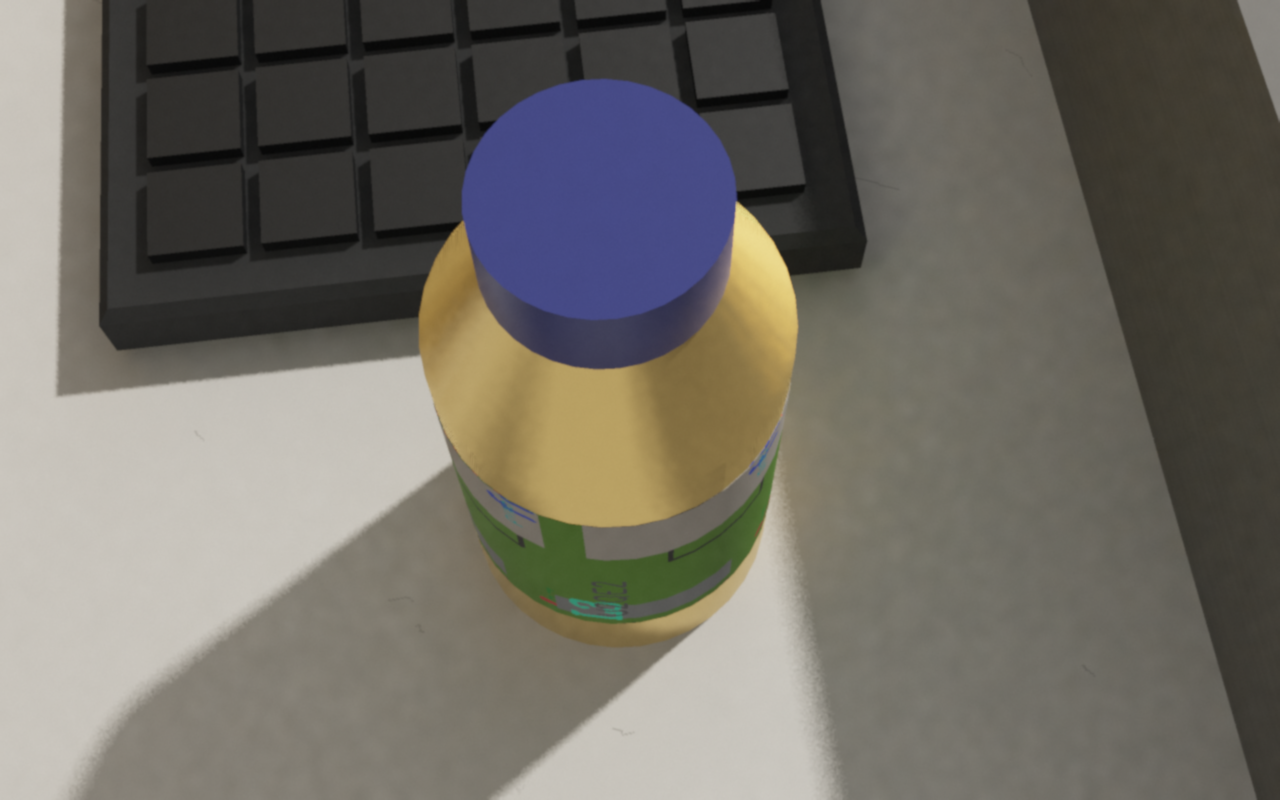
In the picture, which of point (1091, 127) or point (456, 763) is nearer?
point (456, 763)

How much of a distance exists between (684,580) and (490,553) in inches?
1.26

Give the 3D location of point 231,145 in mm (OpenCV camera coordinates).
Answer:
(-70, -44, 284)

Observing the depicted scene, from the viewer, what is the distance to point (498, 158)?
0.182m

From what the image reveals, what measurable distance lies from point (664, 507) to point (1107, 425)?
107 mm

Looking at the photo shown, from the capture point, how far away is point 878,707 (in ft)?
0.861

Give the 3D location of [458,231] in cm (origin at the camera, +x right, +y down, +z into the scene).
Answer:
(-2.3, -2.1, 21.0)

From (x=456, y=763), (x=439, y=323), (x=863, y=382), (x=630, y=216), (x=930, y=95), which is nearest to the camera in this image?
(x=630, y=216)

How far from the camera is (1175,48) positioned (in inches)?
9.72

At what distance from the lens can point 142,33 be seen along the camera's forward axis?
0.297m

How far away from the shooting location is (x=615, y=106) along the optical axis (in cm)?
18.5

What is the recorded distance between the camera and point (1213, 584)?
0.262 m

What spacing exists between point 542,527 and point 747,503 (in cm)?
3.0

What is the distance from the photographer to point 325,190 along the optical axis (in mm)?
281

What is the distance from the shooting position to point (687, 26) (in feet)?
0.960

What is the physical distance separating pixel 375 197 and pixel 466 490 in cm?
7.1
